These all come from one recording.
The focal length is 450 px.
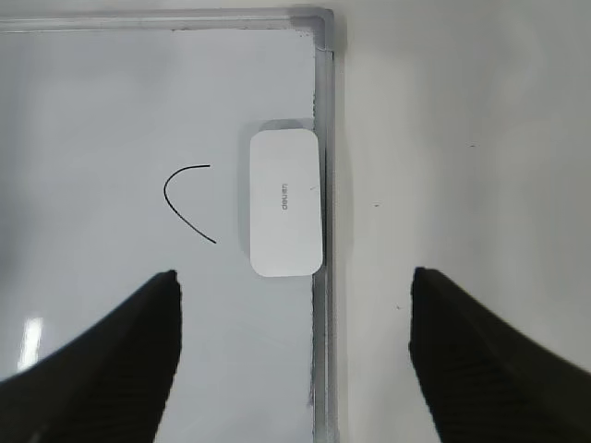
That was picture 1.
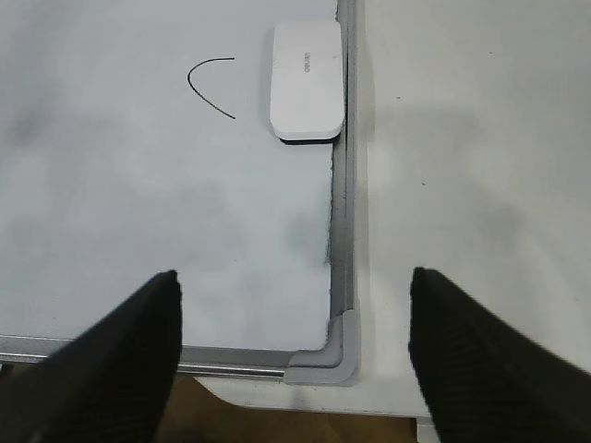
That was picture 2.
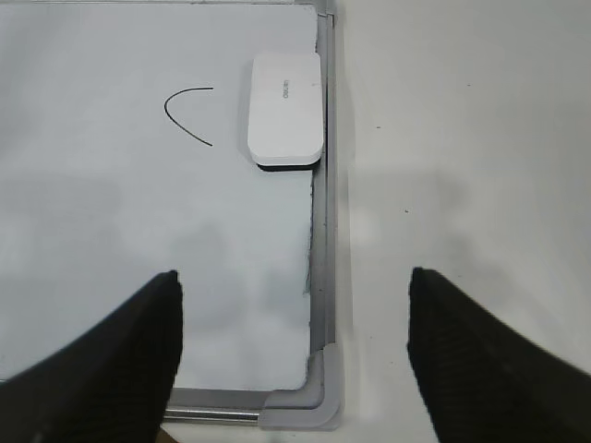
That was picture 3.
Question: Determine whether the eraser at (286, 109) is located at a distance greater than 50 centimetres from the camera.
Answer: no

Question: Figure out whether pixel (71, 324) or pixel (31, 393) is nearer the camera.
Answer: pixel (31, 393)

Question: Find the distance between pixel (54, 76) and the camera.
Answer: approx. 44.5 centimetres

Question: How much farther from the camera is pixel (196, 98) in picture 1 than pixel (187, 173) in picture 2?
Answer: 6.1 centimetres

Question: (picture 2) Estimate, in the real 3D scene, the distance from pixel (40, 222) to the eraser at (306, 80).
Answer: approx. 24.9 centimetres

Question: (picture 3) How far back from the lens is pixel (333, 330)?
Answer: approx. 30.1 centimetres

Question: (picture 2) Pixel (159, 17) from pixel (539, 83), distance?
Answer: approx. 38.1 centimetres

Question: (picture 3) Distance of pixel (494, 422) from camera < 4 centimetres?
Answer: no

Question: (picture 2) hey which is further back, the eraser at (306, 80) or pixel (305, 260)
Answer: the eraser at (306, 80)

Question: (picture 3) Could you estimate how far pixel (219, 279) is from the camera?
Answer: approx. 32.5 centimetres

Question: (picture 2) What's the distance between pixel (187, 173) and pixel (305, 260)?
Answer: approx. 12.7 centimetres

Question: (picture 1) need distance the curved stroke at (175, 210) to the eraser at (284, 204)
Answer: approx. 10.4 centimetres

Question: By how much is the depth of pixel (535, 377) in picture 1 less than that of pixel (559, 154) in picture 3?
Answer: 32.4 centimetres

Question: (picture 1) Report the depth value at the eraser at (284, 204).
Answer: approx. 40.7 centimetres

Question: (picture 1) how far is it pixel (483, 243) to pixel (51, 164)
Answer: approx. 41.1 centimetres

